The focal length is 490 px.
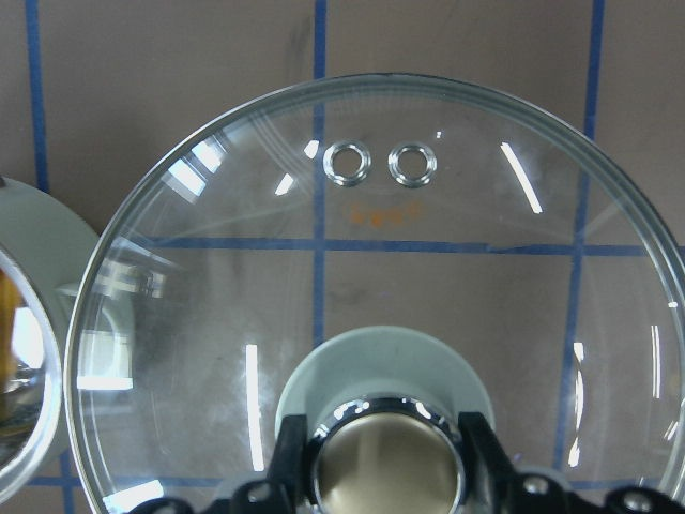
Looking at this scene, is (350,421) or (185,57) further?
(185,57)

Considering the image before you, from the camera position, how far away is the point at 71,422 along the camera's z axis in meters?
0.194

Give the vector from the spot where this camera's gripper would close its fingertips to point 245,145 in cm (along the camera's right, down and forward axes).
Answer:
(-5.2, -10.4, 3.9)

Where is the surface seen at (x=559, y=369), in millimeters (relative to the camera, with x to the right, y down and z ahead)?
(183, 101, 430)

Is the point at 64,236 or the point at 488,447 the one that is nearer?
the point at 488,447

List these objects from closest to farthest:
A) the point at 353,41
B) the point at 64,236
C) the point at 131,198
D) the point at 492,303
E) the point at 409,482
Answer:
the point at 409,482 < the point at 131,198 < the point at 64,236 < the point at 353,41 < the point at 492,303

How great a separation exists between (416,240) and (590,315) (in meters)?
0.161

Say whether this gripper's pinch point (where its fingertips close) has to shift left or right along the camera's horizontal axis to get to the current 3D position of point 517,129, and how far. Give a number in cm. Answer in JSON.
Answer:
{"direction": "right", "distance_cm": 5.5}

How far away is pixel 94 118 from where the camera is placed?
1.393ft

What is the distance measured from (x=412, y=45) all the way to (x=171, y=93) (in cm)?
20.9

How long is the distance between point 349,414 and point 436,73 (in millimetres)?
360

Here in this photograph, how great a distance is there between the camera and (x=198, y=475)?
0.784 ft

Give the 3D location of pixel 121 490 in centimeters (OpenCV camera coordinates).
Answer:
(-9.6, 10.0, 20.7)

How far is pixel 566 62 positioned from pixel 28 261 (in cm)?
44.9

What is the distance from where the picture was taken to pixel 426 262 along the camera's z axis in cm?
43.8

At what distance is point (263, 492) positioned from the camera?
109 millimetres

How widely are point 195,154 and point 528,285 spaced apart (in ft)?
1.121

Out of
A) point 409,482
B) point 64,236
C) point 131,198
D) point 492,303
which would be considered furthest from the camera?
point 492,303

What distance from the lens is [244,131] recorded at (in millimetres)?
190

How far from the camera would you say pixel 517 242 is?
1.414 feet

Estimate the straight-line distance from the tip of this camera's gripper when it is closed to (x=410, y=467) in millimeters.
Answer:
32

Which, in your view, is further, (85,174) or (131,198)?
(85,174)

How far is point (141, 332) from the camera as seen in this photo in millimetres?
221

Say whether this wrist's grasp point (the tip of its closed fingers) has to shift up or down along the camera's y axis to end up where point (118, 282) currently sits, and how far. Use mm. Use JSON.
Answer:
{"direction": "up", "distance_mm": 48}

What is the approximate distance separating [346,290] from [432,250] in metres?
0.084

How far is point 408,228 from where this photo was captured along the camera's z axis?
0.428m

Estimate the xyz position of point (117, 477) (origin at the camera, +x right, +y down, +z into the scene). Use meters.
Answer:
(-0.097, 0.094, 0.207)
